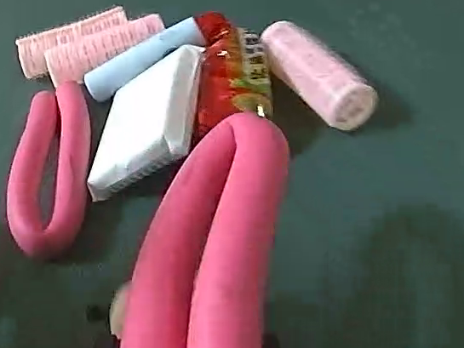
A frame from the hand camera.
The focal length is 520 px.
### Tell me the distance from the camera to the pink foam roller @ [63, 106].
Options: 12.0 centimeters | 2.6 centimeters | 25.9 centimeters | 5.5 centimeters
25.9 centimeters

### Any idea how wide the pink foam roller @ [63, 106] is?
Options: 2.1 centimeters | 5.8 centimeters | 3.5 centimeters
3.5 centimeters

